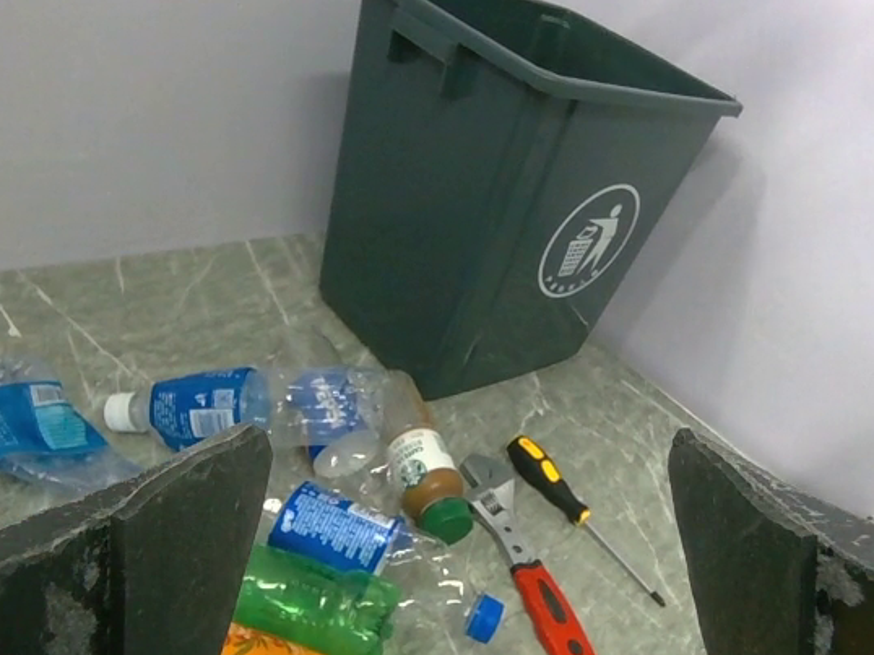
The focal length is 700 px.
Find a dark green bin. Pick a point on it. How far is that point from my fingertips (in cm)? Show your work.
Where the fingertips would meet: at (466, 441), depth ≈ 14.9 cm
Dark green bin: at (528, 127), depth ≈ 51.7 cm
Ahead = object depth − fingertip depth = 51.7 − 14.9 = 36.8 cm
Right of the fingertips ≈ 3.1 cm
Down from the fingertips ≈ -18.8 cm
Distance = √(ahead² + right² + down²) = √(36.8² + 3.1² + (-18.8)²) = 41.4 cm
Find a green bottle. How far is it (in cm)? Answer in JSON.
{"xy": [312, 605], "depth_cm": 43.1}
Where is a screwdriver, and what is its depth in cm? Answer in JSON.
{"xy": [533, 464], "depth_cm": 65.5}
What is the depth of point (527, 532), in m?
0.617
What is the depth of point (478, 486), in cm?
62.2
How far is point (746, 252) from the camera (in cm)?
82.7
